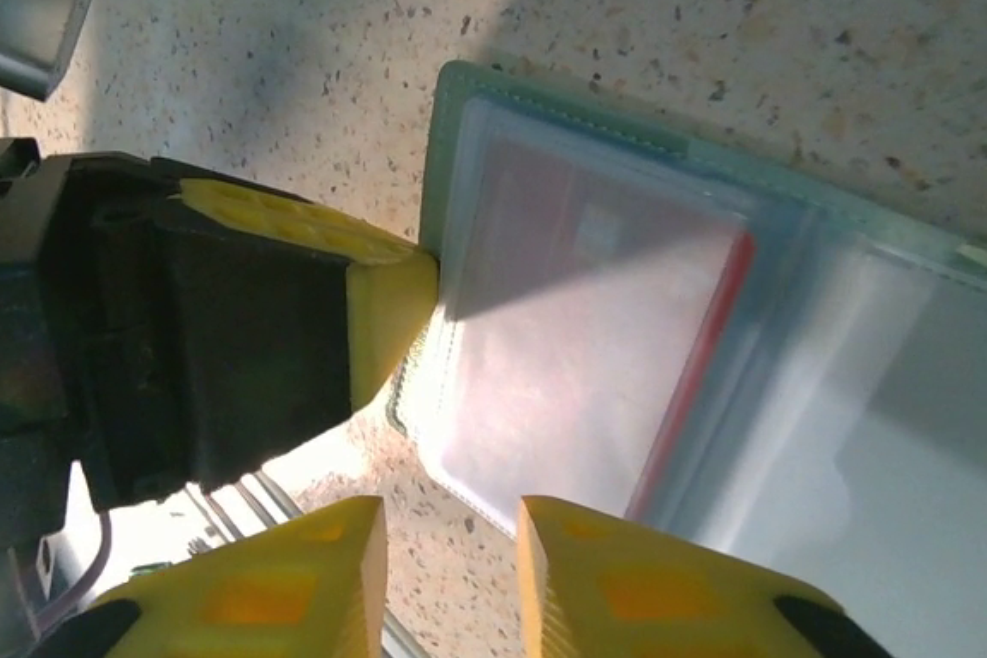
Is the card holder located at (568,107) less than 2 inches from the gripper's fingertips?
No
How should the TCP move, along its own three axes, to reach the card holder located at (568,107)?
1.0 inches right, then 1.7 inches up, then 2.8 inches forward
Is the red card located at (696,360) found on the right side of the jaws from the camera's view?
Yes
